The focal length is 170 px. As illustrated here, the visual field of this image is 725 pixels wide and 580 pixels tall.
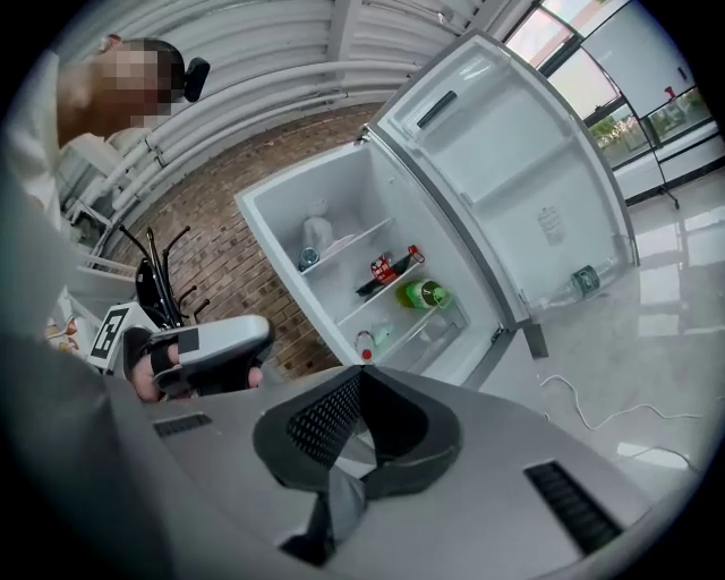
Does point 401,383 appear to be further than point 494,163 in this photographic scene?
No

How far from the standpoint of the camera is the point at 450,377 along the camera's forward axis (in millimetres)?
450

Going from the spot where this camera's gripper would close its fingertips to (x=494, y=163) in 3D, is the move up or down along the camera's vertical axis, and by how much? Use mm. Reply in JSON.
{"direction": "up", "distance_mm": 355}

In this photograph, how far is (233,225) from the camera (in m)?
0.865

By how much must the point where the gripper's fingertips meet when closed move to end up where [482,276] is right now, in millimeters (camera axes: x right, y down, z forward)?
(361, -82, 347)

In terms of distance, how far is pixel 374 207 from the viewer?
2.289 ft

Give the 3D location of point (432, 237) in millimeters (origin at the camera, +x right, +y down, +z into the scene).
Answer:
(229, -165, 540)

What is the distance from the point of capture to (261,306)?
2.789 ft

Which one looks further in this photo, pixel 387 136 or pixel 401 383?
pixel 387 136

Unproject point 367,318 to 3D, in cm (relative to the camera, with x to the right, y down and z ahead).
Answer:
(2.0, 16.2, 84.3)

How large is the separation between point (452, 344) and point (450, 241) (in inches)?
14.82

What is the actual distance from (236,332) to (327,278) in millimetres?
734

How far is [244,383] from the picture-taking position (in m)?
0.110

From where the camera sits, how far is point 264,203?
428 mm

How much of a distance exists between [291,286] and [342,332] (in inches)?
19.15

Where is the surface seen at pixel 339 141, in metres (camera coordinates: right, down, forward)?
(-0.196, -1.170, 1.128)

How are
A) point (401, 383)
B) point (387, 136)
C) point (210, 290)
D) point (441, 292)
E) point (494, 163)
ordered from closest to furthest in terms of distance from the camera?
point (401, 383) → point (494, 163) → point (387, 136) → point (441, 292) → point (210, 290)

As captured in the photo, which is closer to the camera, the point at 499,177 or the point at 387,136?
the point at 499,177

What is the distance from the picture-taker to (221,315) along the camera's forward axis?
2.578ft

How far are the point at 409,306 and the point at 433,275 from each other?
190mm

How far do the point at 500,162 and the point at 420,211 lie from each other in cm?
26.8

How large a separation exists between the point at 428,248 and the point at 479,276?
20.1 centimetres

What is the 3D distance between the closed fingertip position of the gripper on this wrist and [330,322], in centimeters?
29.5

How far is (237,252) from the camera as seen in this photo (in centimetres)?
85.4

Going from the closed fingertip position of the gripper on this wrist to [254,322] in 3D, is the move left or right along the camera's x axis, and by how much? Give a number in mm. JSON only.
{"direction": "left", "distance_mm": 72}

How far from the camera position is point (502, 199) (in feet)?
1.095

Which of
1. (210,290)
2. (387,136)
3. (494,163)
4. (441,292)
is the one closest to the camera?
(494,163)
